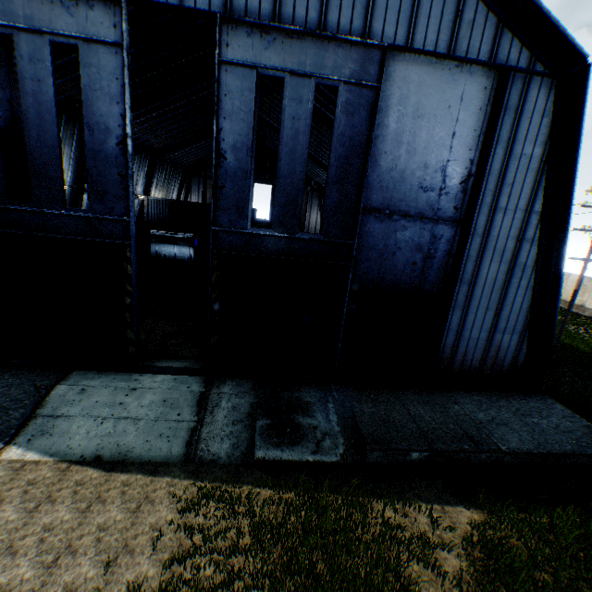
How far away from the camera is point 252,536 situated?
5.94 m

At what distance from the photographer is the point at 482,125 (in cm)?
916

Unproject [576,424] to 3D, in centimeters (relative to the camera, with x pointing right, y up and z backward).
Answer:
(944, -431, -995)

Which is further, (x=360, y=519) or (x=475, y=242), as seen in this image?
(x=475, y=242)

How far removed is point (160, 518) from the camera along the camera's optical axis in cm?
620

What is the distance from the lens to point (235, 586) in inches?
205

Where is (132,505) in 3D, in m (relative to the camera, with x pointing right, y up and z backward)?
(-3.53, -4.53, -6.40)

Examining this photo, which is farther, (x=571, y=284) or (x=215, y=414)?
(x=571, y=284)

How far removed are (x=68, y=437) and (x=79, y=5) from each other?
1107cm

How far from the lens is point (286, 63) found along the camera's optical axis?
26.8 feet

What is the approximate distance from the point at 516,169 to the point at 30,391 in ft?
54.2

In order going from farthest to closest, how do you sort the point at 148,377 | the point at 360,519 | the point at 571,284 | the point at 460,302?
1. the point at 571,284
2. the point at 460,302
3. the point at 148,377
4. the point at 360,519

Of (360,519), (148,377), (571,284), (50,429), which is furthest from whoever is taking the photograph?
(571,284)

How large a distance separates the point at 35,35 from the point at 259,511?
1282 centimetres

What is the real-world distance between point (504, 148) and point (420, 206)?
3136mm

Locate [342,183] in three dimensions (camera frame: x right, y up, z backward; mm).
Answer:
(1443, 3471, -9141)

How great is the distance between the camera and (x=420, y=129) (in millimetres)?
9047

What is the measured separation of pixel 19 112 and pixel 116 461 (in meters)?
10.1

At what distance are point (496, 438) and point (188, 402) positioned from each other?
9282 millimetres

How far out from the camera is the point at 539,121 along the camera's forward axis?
9.29 m

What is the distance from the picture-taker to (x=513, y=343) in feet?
37.4

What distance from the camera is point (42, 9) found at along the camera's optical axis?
7434 millimetres

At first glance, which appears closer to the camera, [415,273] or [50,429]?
[50,429]
